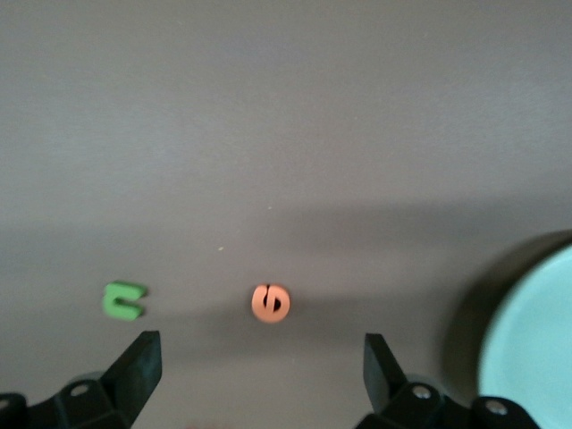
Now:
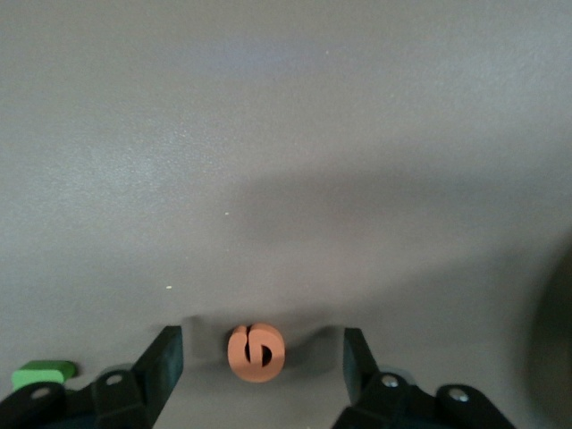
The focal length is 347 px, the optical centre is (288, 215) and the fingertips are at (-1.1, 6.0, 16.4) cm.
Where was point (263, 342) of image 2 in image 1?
[277, 297]
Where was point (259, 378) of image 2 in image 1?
[269, 319]
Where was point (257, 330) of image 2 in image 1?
[274, 288]
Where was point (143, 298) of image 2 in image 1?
[200, 254]
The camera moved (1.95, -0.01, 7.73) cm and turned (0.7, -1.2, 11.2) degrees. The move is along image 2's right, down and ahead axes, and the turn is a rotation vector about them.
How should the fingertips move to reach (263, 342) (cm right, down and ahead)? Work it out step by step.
In image 1: (277, 297)
Lens distortion: small
Without the rotation = (277, 297) rotated by (-0.7, 1.2, -11.2) degrees = (301, 301)
Parallax in y = 301 - 342 = -41 px
Pixels from centre = 301 - 215 = 86 px
Depth = (focal length * move down - pixels from centre * move ahead) / parallax = (347 * (-0.01) - 86 * 7.73) / (-41) = (-3.47 - 664.78) / (-41) = -668.25 / (-41) = 16.3 cm
Right of the camera = (x - centre x) * depth / focal length = (263 - 288) * 16.3 / 347 = -1.2 cm
Down from the camera = (y - centre y) * depth / focal length = (342 - 215) * 16.3 / 347 = 6.0 cm
From the fingertips = (right, down, depth) - fingertips = (-1.2, 6.0, 16.3) - (-1.1, 6.0, 16.4) = (-0.1, 0.0, -0.1) cm
Between the fingers? yes
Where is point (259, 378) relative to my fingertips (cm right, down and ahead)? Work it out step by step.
In image 1: (269, 319)
Lens distortion: small
Without the rotation = (269, 319) rotated by (-0.7, 1.2, -11.2) degrees = (297, 325)
Parallax in y = 325 - 378 = -53 px
Pixels from centre = 325 - 215 = 110 px
Depth = (focal length * move down - pixels from centre * move ahead) / parallax = (347 * (-0.01) - 110 * 7.73) / (-53) = (-3.47 - 850.3) / (-53) = -853.77 / (-53) = 16.1 cm
Right of the camera = (x - centre x) * depth / focal length = (259 - 288) * 16.1 / 347 = -1.3 cm
Down from the camera = (y - centre y) * depth / focal length = (378 - 215) * 16.1 / 347 = 7.6 cm
From the fingertips = (right, down, depth) - fingertips = (-1.3, 7.6, 16.1) - (-1.1, 6.0, 16.4) = (-0.2, 1.6, -0.3) cm
Between the fingers? maybe
